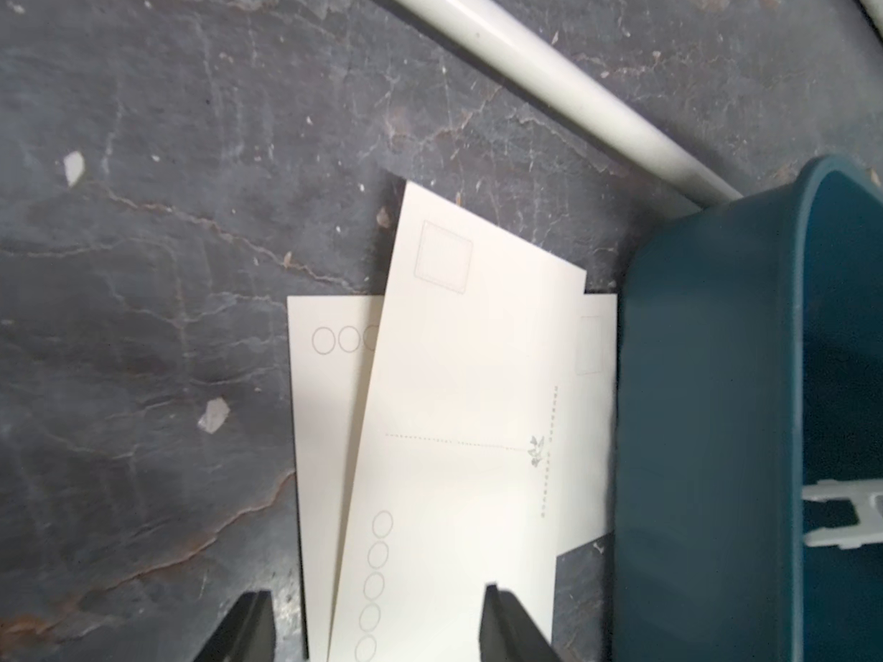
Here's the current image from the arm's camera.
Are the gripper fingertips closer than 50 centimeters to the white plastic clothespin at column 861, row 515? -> yes
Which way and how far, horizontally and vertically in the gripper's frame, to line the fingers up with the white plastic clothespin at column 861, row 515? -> 0.200 meters right, then 0.058 meters down
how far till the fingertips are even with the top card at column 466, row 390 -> 0.072 meters
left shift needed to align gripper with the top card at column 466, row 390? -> no
